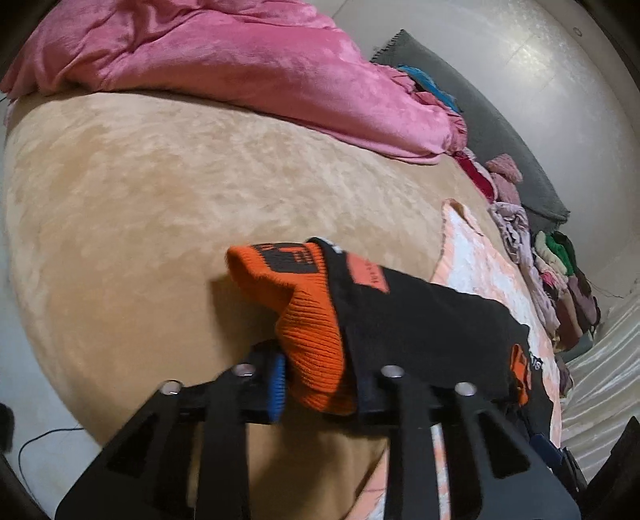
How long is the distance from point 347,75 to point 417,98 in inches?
45.67

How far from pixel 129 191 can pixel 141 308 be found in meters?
0.077

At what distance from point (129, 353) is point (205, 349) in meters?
0.038

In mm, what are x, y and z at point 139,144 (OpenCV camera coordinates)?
(-135, -91, 134)

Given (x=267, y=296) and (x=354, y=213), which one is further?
(x=354, y=213)

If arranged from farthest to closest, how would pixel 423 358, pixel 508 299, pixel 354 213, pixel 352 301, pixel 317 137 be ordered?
pixel 508 299 → pixel 317 137 → pixel 354 213 → pixel 423 358 → pixel 352 301

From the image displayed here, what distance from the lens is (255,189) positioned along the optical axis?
17.8 cm

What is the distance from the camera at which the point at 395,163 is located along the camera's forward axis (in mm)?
444

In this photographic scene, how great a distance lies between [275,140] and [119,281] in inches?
8.24

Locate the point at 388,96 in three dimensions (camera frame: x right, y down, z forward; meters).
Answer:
(0.129, -0.308, 0.363)

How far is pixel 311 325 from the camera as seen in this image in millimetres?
95

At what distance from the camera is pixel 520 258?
2.606ft

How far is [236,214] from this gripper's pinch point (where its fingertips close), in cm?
8.9

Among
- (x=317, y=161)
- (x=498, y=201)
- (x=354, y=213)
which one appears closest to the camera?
(x=354, y=213)

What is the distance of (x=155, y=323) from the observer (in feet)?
0.307

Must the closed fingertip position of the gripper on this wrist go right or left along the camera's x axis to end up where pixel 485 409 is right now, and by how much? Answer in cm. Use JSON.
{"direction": "right", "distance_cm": 5.2}

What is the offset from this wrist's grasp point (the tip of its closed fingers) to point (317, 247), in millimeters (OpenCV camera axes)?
(0, -44, 4)

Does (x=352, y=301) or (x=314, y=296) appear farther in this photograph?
(x=352, y=301)

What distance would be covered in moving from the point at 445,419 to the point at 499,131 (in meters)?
2.216

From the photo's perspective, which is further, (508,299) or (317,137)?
(508,299)

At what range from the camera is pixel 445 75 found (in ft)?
4.390

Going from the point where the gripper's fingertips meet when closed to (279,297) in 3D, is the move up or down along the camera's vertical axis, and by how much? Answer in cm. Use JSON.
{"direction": "up", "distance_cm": 2.0}

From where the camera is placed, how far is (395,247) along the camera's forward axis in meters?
0.242

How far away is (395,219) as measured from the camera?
27.9cm

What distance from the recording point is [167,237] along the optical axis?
0.385ft

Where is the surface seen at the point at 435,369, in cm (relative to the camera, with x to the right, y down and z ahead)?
(8.9, 8.0, 15.8)

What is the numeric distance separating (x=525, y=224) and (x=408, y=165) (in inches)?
35.45
